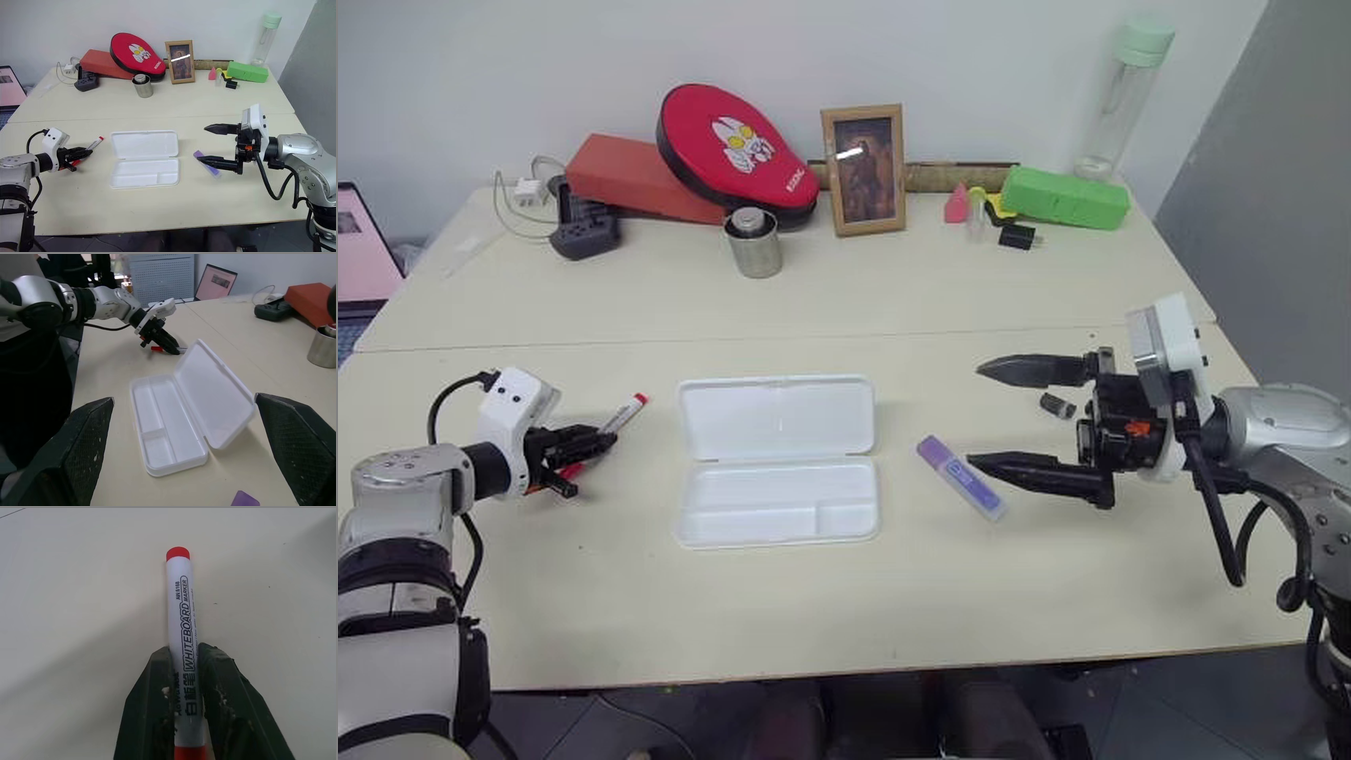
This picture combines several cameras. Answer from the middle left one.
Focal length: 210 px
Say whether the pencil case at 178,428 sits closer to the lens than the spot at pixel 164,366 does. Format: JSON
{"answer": true}

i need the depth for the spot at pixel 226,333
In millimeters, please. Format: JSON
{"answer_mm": 594}

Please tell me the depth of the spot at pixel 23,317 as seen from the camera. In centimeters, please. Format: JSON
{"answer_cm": 30.8}

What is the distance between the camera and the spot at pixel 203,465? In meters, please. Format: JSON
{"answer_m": 0.274}

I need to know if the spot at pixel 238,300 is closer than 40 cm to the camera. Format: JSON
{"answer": false}

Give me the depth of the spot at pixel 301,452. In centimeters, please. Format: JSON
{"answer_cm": 6.8}

